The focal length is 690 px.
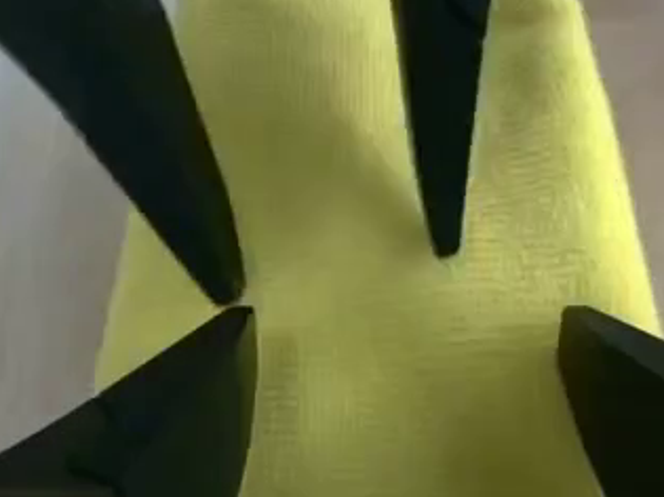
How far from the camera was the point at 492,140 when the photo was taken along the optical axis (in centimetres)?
13.1

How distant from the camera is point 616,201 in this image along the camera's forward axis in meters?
0.13

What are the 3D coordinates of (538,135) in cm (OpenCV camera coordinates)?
(4.0, -2.2, 13.0)

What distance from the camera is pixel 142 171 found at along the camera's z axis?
0.340ft

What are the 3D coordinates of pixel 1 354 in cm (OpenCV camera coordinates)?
(-7.5, 2.4, 16.0)

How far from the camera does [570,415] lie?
0.11 metres

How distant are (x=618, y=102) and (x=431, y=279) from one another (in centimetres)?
9.0

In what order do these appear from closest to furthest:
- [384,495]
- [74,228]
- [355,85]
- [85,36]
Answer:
[85,36]
[384,495]
[355,85]
[74,228]

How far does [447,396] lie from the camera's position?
0.378ft

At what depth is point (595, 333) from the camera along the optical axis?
95mm

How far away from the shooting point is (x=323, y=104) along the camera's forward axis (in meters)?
0.13

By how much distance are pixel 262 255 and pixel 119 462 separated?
6.9cm

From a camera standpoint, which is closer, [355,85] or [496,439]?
[496,439]

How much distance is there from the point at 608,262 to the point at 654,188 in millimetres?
54

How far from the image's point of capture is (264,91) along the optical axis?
136mm

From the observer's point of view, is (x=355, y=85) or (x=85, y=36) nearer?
(x=85, y=36)

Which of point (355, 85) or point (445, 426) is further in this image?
point (355, 85)

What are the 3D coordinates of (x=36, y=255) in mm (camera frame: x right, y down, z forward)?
(-72, 2, 170)

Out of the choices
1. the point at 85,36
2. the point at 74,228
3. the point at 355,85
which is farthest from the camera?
the point at 74,228

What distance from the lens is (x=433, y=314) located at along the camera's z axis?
0.394 feet

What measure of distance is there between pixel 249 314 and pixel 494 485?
0.159 feet

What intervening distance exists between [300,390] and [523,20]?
0.09 metres
